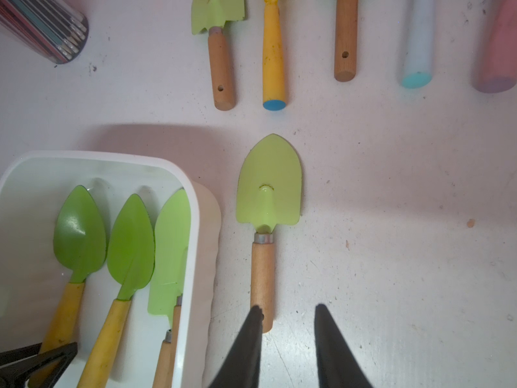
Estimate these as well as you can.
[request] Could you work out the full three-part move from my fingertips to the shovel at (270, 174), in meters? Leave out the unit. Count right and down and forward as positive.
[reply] -0.019, -0.002, 0.153
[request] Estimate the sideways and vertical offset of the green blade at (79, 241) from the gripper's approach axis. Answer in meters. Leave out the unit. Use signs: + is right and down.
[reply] -0.262, 0.083
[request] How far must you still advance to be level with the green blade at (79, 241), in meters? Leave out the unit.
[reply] 0.153
